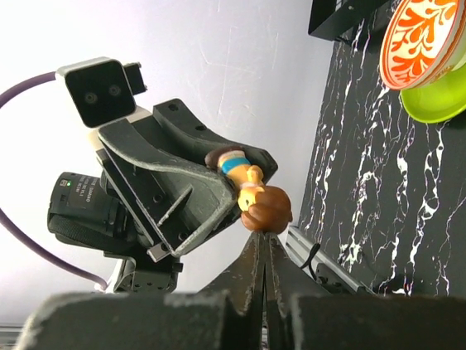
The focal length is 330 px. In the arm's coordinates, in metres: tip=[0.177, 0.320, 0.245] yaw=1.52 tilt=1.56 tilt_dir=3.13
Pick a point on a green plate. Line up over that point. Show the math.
Green plate: pixel (436, 102)
Going straight down, the gripper lands: right of the picture
Offset right in the picture ≈ -0.036 m
Offset up in the picture ≈ 0.227 m
Picture right, in the arm's axes = (cos(yaw), sin(yaw)) = (cos(1.52), sin(1.52)) = (0.051, 0.999)
Picture up, in the arm's axes = (-sin(yaw), cos(yaw)) = (-0.999, 0.051)
Move = offset right × picture right + offset up × picture up = -0.036 × (0.051, 0.999) + 0.227 × (-0.999, 0.051) = (-0.229, -0.024) m
Goal = tip + move = (0.177, 0.320) + (-0.229, -0.024) = (-0.052, 0.296) m
Length of the move = √((-0.229)² + (-0.024)²) = 0.230 m
Already lined up (within 0.02 m)? 0.230 ≥ 0.02, so no
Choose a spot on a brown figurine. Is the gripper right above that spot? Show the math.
Brown figurine: pixel (263, 204)
Going straight down, the gripper lands: right of the picture
Offset right in the picture ≈ 0.014 m, after correcting for the viewing angle (in raw pixels, the point is left of the landing spot)
Offset up in the picture ≈ 0.010 m
Picture right, in the arm's axes = (cos(yaw), sin(yaw)) = (cos(1.52), sin(1.52)) = (0.051, 0.999)
Picture up, in the arm's axes = (-sin(yaw), cos(yaw)) = (-0.999, 0.051)
Move = offset right × picture right + offset up × picture up = 0.014 × (0.051, 0.999) + 0.010 × (-0.999, 0.051) = (-0.009, 0.014) m
Goal = tip + move = (0.177, 0.320) + (-0.009, 0.014) = (0.168, 0.334) m
Length of the move = √((-0.009)² + 0.014²) = 0.017 m
Lined up (within 0.02 m)? 0.017 < 0.02, so yes
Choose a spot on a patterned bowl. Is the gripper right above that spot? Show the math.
Patterned bowl: pixel (431, 36)
Going straight down, the gripper lands: right of the picture
Offset right in the picture ≈ 0.006 m, after correcting for the viewing angle (in raw pixels, the point is left of the landing spot)
Offset up in the picture ≈ 0.288 m
Picture right, in the arm's axes = (cos(yaw), sin(yaw)) = (cos(1.52), sin(1.52)) = (0.051, 0.999)
Picture up, in the arm's axes = (-sin(yaw), cos(yaw)) = (-0.999, 0.051)
Move = offset right × picture right + offset up × picture up = 0.006 × (0.051, 0.999) + 0.288 × (-0.999, 0.051) = (-0.287, 0.021) m
Goal = tip + move = (0.177, 0.320) + (-0.287, 0.021) = (-0.110, 0.341) m
Length of the move = √((-0.287)² + 0.021²) = 0.288 m
Lined up (within 0.02 m)? 0.288 ≥ 0.02, so no
